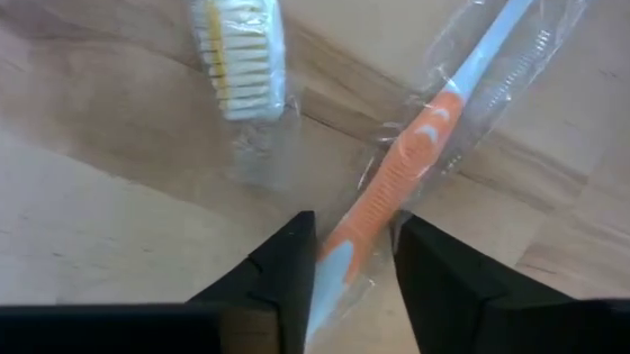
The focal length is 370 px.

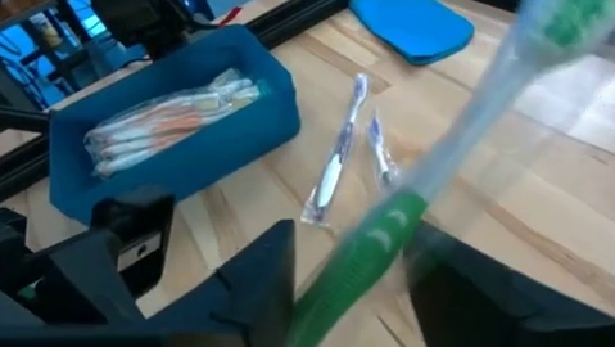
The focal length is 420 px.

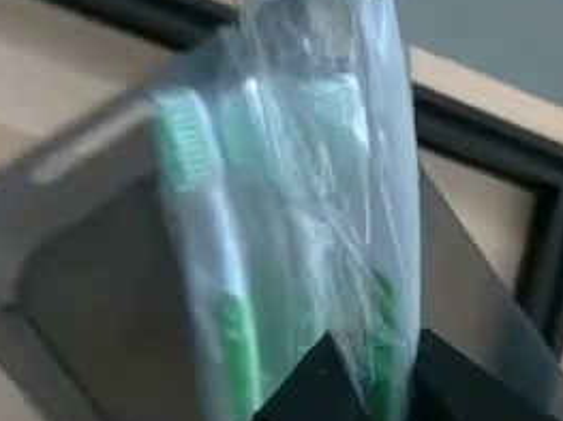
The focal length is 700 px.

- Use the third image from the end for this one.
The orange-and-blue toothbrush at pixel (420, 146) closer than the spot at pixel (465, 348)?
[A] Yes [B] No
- [B]
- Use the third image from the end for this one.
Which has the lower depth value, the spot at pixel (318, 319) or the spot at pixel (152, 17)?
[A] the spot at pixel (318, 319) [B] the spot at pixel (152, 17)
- [B]
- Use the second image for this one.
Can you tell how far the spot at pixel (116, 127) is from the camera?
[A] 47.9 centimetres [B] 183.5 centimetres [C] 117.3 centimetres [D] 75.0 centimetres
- [A]
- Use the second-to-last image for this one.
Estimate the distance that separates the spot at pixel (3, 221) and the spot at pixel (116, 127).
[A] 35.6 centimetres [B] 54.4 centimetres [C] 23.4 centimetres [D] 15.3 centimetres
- [A]
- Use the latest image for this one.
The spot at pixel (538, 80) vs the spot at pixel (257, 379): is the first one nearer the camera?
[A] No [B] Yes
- [A]
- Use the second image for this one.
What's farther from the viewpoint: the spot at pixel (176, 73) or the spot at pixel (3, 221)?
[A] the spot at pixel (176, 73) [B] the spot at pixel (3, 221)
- [A]
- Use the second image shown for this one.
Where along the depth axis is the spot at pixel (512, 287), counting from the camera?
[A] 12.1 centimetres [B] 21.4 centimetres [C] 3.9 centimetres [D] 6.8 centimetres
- [D]
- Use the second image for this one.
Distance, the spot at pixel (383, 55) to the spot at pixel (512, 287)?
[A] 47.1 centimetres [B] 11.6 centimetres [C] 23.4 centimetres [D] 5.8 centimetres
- [A]
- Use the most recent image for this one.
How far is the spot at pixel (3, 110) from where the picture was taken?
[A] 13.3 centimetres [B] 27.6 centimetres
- [B]
